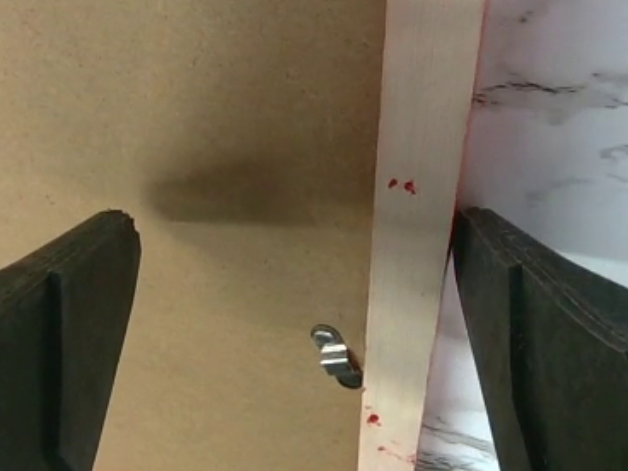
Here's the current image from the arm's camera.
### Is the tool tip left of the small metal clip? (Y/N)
Y.

